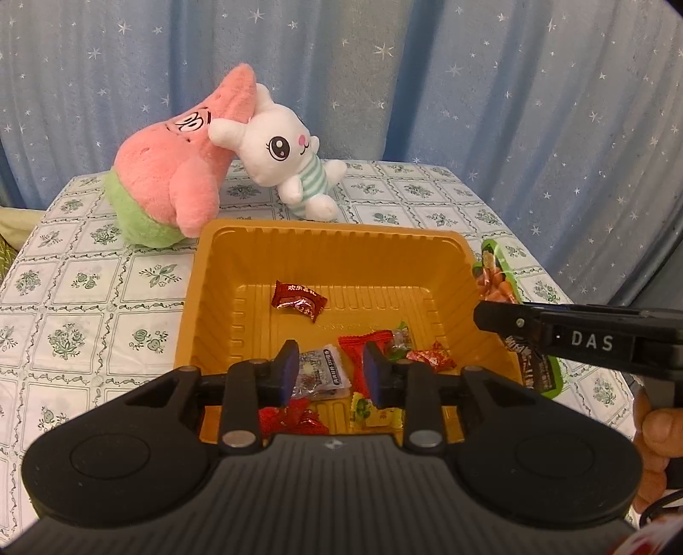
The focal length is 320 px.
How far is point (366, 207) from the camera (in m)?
0.465
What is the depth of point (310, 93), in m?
0.581
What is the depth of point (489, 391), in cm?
8.2
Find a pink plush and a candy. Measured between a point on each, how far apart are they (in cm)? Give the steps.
Pink plush: at (169, 166), depth ≈ 28.4 cm
Candy: at (290, 295), depth ≈ 30.1 cm
Difference in the image plane ≈ 18.2 cm
Depth difference = 30.1 − 28.4 = 1.7 cm
Distance = √(difference in the image plane² + depth difference²) = √(18.2² + 1.7²) = 18.3 cm
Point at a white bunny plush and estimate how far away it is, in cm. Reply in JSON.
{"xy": [276, 149], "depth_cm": 33.3}
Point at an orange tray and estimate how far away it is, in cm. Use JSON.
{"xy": [380, 278], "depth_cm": 34.2}
